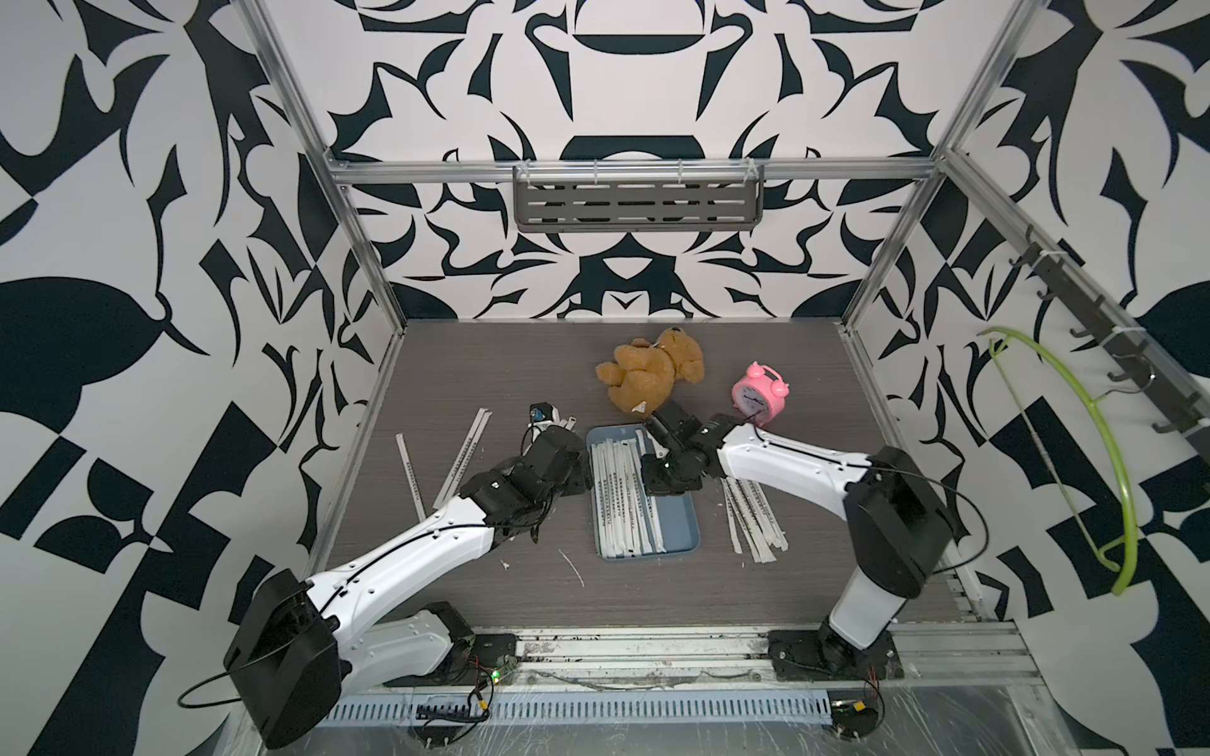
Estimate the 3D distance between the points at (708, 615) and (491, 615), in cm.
36.5
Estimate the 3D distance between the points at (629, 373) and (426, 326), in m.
0.591
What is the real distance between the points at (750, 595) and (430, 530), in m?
0.583
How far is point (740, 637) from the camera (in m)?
0.788
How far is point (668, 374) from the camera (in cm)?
102.6
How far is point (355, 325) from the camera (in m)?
1.066
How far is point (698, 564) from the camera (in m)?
0.849
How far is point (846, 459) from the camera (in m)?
0.522
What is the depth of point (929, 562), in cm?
47.2
